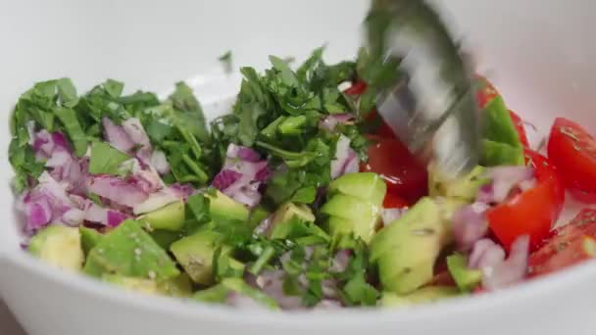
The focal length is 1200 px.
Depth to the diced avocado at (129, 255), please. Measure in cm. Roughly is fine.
approximately 35 cm
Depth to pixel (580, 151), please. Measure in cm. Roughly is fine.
approximately 41 cm
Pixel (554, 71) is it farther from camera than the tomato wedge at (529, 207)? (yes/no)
yes
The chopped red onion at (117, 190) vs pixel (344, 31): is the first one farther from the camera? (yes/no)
no
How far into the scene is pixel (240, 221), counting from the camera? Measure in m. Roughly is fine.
approximately 0.38 m
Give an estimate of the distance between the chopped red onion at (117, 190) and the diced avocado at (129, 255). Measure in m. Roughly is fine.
approximately 0.04 m
